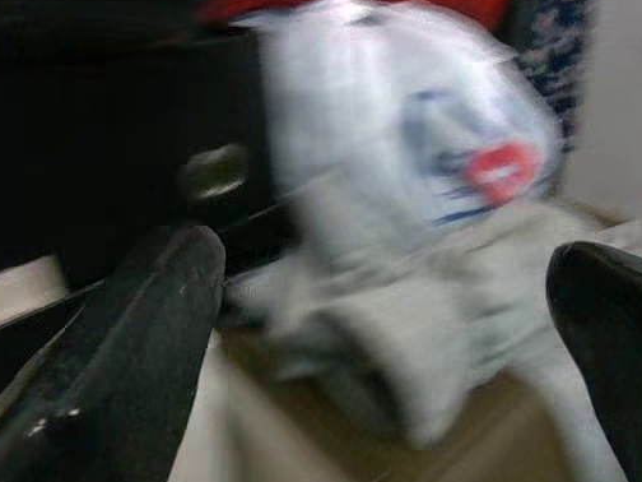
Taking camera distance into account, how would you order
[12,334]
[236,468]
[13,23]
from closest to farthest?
[13,23] → [12,334] → [236,468]

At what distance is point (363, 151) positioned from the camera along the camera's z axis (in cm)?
32.6

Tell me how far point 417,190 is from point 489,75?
13.4cm

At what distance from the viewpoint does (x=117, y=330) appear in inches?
2.55

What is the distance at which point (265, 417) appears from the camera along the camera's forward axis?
24.4 centimetres

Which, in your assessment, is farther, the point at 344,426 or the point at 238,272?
the point at 238,272

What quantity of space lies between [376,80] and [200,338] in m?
0.288

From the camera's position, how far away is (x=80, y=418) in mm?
57

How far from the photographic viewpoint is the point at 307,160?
321 millimetres

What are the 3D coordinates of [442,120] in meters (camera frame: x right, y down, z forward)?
(0.084, -0.083, 0.350)

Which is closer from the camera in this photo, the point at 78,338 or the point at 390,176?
the point at 78,338

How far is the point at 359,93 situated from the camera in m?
0.336

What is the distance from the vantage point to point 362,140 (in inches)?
12.86

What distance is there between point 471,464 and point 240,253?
15.5 centimetres

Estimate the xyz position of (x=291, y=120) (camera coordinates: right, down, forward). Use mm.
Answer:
(-19, -76, 326)

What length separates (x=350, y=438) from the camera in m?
0.226

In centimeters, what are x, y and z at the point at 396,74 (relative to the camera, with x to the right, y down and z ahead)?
(5.3, -11.5, 35.2)

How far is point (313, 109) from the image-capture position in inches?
12.92

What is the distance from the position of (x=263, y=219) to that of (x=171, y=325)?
8.47 inches

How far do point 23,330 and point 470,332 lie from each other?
0.627ft

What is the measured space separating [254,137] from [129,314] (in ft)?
0.696

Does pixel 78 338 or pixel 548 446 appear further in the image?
pixel 548 446

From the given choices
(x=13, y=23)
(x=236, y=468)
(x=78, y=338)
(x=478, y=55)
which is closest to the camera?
(x=78, y=338)
